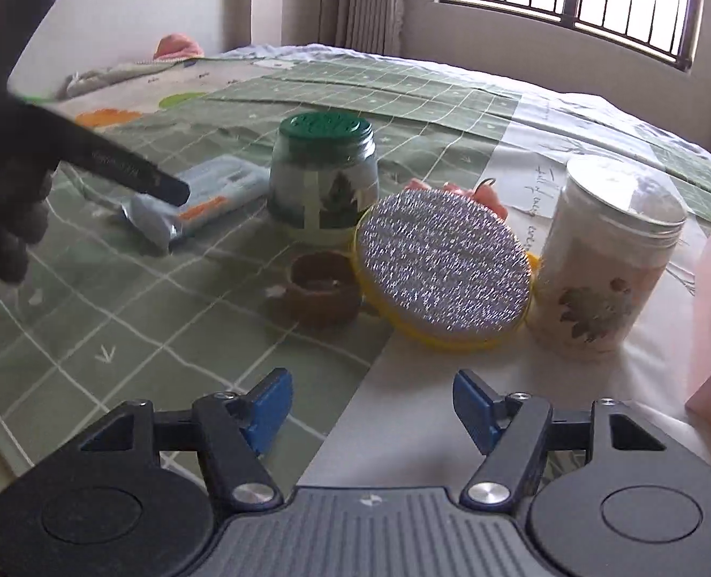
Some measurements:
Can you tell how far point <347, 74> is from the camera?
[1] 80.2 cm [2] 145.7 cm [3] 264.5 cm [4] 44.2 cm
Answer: 1
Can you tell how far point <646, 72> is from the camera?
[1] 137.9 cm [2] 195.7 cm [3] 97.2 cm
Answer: 1
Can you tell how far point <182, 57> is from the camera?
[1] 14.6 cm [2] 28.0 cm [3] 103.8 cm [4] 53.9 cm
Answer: 3
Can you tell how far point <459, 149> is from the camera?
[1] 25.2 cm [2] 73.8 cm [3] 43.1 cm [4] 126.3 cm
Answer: 3
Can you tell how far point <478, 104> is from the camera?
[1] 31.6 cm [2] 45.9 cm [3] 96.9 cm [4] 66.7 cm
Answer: 4
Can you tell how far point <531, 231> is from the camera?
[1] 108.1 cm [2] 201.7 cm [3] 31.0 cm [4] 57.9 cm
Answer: 3
